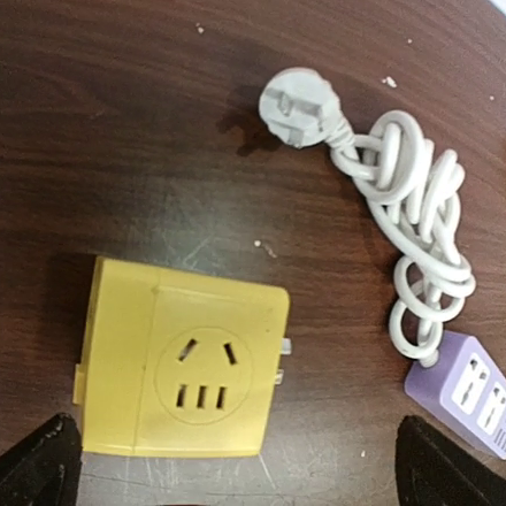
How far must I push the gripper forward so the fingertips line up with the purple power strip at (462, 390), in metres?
It's 0.086 metres.

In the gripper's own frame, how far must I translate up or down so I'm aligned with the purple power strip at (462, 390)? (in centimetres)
The gripper should go 8.3 centimetres down.

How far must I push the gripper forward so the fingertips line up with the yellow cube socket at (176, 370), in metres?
It's 0.019 metres.

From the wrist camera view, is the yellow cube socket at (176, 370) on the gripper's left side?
Yes

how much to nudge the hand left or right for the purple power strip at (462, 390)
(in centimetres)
Something like 14.3 centimetres right.

